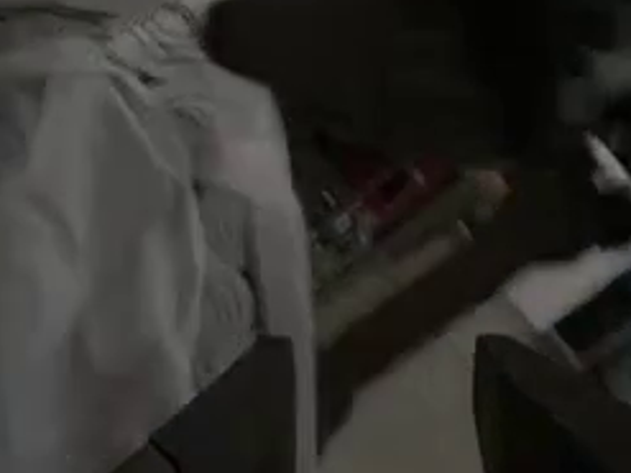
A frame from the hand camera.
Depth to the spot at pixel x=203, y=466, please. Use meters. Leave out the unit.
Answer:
0.069
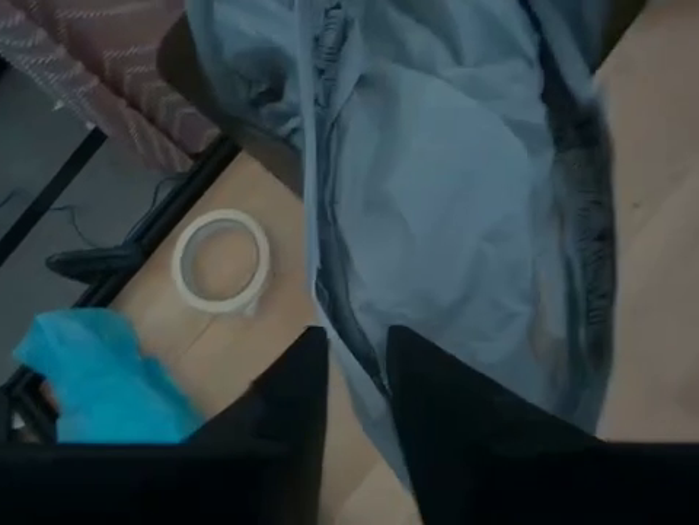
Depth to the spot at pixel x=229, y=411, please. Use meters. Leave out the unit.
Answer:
0.066
